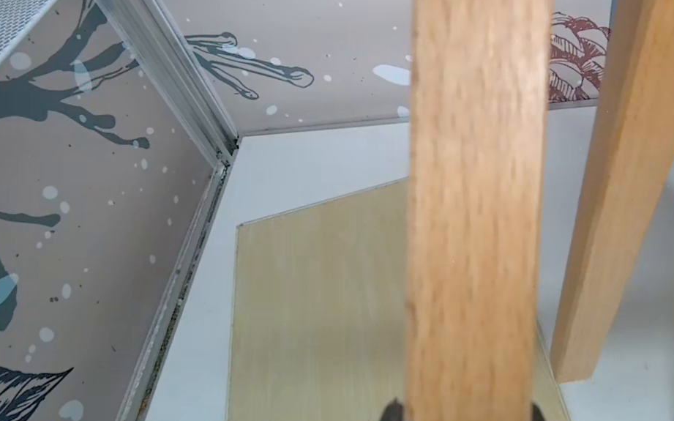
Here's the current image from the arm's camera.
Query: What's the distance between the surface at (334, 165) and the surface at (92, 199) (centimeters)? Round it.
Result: 25
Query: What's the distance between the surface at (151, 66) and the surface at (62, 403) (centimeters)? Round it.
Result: 34
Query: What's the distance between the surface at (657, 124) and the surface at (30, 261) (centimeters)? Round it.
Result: 54
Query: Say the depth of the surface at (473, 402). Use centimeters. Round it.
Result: 7
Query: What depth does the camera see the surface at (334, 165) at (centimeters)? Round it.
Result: 66
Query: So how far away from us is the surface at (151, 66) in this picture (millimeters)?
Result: 656
